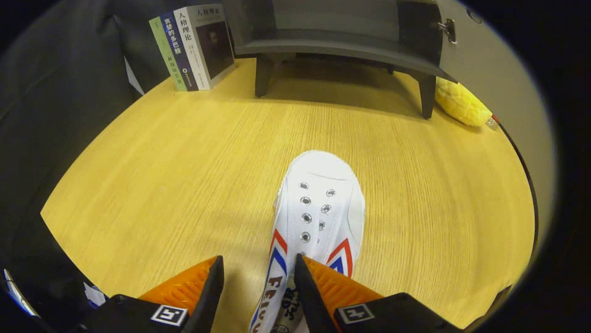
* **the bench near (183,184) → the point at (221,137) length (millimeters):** 95
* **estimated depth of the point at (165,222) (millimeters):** 180
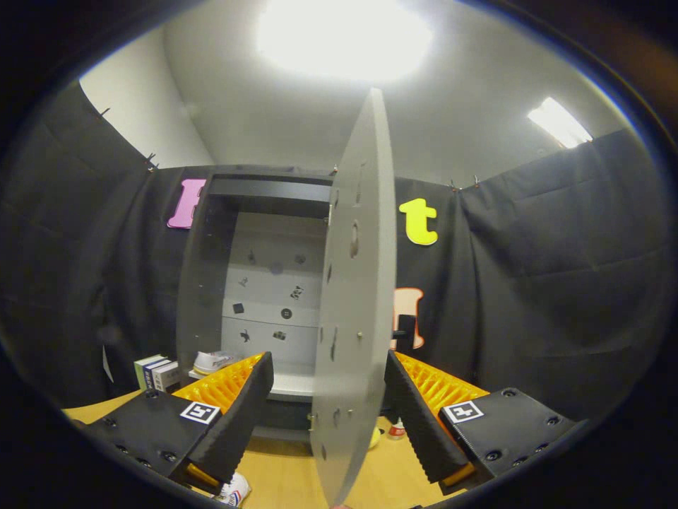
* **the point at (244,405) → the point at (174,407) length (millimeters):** 34
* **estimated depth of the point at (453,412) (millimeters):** 57
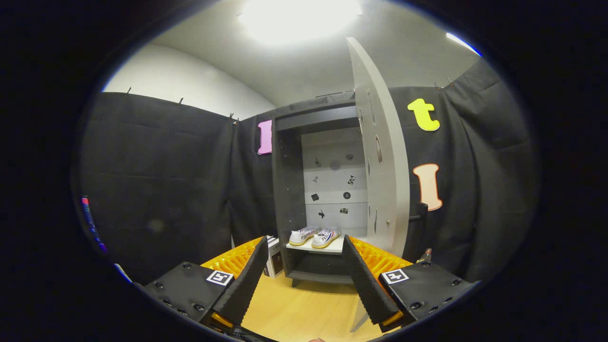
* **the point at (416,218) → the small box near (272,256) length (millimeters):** 786
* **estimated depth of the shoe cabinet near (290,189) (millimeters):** 657
